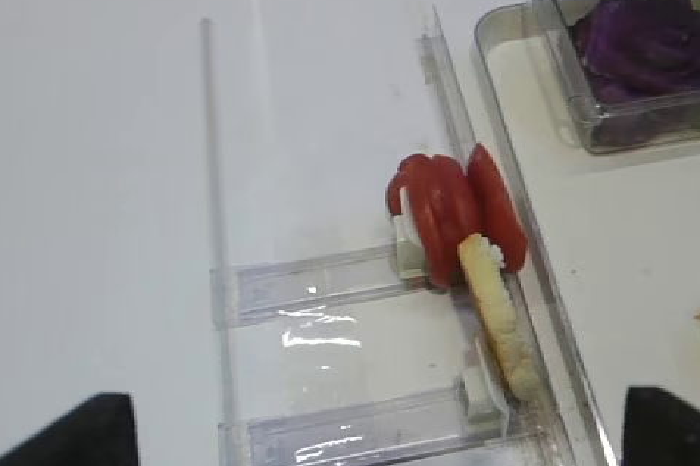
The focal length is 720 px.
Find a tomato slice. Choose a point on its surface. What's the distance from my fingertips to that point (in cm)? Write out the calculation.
Where the fingertips would meet: at (381, 439), depth ≈ 12.1 cm
Tomato slice: at (502, 227), depth ≈ 39.0 cm
Forward = object depth - fingertip depth = 39.0 - 12.1 = 26.9 cm
Right of the fingertips ≈ 6.8 cm
Down from the fingertips ≈ -5.3 cm
Straight-line distance = √(forward² + right² + down²) = √(26.9² + 6.8² + (-5.3)²) = 28.2 cm
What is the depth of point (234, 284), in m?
0.450
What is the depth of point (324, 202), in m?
0.478
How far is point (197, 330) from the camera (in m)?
0.435
